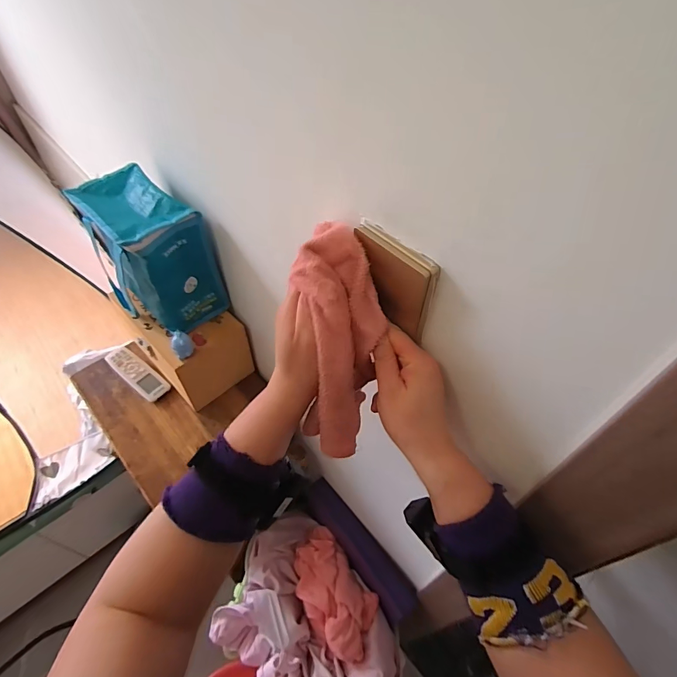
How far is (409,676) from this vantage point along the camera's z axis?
1.224 meters

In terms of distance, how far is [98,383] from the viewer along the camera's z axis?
2.724ft

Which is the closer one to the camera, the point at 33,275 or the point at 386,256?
the point at 386,256

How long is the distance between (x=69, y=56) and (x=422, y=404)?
1.590 meters

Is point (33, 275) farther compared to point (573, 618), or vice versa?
point (33, 275)

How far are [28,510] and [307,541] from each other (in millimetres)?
744

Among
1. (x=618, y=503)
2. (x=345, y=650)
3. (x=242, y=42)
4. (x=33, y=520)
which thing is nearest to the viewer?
(x=618, y=503)

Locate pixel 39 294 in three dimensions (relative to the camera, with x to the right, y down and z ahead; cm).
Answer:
(-109.2, -15.9, 144.4)

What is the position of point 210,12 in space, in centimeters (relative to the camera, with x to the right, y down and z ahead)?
(-42.9, -109.0, 132.2)

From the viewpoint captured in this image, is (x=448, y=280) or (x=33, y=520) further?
(x=33, y=520)

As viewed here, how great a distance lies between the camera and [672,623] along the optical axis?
1.200 m

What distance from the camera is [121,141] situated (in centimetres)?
139.9

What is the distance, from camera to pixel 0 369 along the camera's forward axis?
1291mm

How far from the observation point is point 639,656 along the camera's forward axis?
1209mm

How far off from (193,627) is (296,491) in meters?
0.137

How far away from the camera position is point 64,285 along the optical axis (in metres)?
1.462

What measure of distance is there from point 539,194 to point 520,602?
0.332m

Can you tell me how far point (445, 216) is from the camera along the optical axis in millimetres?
304

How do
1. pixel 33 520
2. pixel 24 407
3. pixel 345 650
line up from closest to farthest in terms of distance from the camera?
pixel 345 650
pixel 33 520
pixel 24 407

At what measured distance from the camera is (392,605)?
79.6cm

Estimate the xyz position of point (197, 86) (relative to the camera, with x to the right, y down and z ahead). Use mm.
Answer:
(-495, -882, 1386)

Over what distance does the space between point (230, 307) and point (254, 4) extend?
1.223 metres

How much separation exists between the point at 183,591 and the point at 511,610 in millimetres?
259
